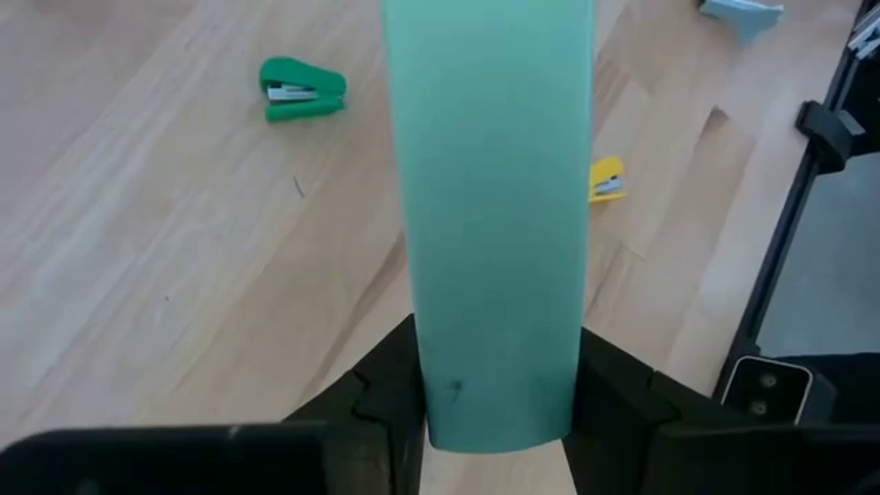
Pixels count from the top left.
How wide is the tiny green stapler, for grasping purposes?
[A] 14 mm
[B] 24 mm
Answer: B
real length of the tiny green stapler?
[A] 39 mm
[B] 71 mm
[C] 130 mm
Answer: A
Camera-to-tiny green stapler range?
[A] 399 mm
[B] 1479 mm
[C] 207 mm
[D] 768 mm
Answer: C
